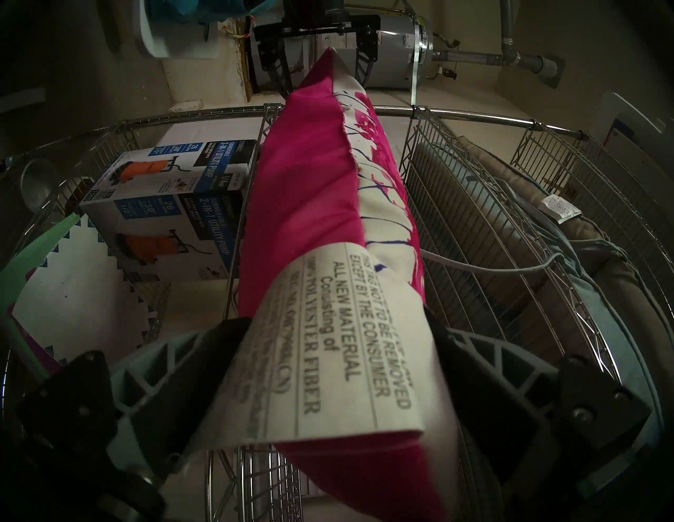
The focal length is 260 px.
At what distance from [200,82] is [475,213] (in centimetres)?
207.2

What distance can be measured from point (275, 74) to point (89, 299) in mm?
464

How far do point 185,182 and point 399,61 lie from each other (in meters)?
2.13

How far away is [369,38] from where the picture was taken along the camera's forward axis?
260 mm

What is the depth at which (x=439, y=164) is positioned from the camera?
551mm

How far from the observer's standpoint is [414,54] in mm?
1768

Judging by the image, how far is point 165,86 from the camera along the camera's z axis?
61.35 inches

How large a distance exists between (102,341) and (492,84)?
3595mm

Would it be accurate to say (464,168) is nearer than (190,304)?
Yes

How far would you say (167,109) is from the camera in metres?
1.62

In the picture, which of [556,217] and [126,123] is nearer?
[556,217]

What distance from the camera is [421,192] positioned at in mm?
650

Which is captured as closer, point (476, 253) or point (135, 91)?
point (476, 253)

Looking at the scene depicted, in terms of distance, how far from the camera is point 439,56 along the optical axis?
1995mm

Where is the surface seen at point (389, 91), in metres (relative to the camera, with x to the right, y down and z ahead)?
(0.485, -1.442, 2.127)

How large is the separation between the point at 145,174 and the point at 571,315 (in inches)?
27.18

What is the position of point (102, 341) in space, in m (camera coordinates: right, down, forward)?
(-0.415, 0.155, 0.385)

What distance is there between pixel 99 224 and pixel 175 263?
0.544 feet

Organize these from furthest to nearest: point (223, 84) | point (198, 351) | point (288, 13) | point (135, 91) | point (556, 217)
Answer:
point (223, 84), point (135, 91), point (556, 217), point (288, 13), point (198, 351)

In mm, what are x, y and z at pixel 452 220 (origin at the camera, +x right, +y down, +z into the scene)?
(246, -70, 516)

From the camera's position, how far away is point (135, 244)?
47.1cm

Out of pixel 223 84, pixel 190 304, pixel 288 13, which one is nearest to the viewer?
pixel 288 13

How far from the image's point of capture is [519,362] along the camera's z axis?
6.5 cm
